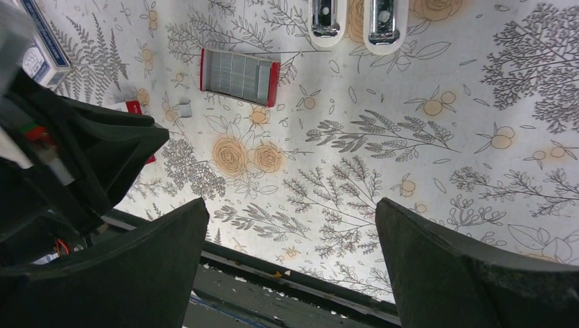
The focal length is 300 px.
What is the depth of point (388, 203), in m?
0.131
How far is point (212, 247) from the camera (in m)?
0.341
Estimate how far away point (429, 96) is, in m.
0.198
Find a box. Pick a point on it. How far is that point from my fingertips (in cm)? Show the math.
Where the fingertips would meet: at (290, 203), depth ≈ 14.9 cm
Box: at (239, 75), depth ≈ 24.5 cm
Forward = object depth − fingertip depth = 24.5 − 14.9 = 9.6 cm
Right of the fingertips ≈ -4.3 cm
Down from the fingertips ≈ -9.4 cm
Total distance = √(forward² + right² + down²) = √(9.6² + (-4.3)² + (-9.4)²) = 14.1 cm
